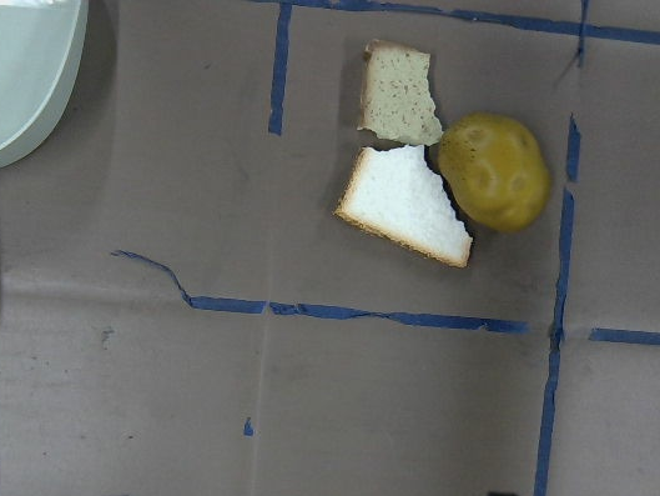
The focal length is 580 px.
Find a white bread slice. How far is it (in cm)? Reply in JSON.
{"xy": [394, 199], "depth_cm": 44.0}
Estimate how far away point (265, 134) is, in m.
0.449
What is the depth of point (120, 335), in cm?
45.1
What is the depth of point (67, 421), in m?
0.452
